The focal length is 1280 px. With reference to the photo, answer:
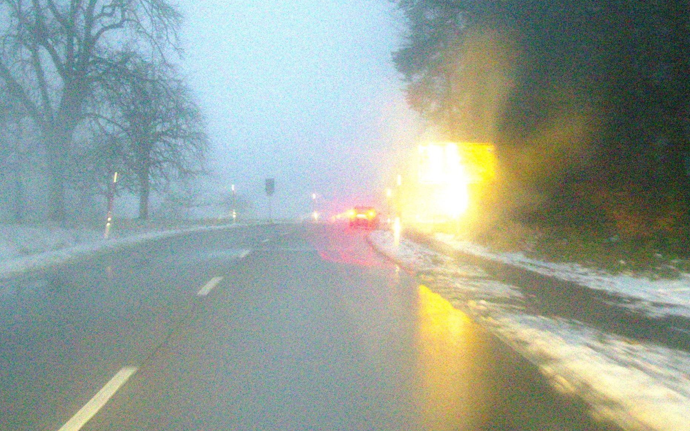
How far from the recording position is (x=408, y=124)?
179 ft

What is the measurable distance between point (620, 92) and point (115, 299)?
15.1 metres

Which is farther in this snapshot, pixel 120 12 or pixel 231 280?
pixel 120 12

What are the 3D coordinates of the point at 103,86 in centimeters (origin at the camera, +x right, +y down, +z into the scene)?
(-970, -515, 5126)

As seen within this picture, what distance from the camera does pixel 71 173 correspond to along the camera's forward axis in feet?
179

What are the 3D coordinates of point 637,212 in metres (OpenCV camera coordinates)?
(6.35, -0.06, 27.70)

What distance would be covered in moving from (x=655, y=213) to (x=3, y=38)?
3399 cm

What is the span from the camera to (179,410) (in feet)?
29.8

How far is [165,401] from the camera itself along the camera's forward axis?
9.39 meters

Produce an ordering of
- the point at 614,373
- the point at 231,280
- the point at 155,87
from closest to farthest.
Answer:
1. the point at 614,373
2. the point at 231,280
3. the point at 155,87

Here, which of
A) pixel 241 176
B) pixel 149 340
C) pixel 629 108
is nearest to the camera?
pixel 149 340

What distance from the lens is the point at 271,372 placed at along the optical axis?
1083 centimetres

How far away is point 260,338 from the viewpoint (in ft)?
44.1

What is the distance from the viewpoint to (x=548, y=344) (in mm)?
12535

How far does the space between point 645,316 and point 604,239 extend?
15254mm

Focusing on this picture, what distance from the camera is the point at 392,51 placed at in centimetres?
5440

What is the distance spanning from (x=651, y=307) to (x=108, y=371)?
11.1 meters

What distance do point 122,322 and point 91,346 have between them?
8.70 ft

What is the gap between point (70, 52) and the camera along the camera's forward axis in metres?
53.4

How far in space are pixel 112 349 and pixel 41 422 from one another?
4.04 meters

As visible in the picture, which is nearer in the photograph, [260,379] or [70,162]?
[260,379]

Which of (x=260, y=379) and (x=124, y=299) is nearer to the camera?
(x=260, y=379)

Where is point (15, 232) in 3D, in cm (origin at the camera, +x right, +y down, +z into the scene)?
(-929, 47, 3600)
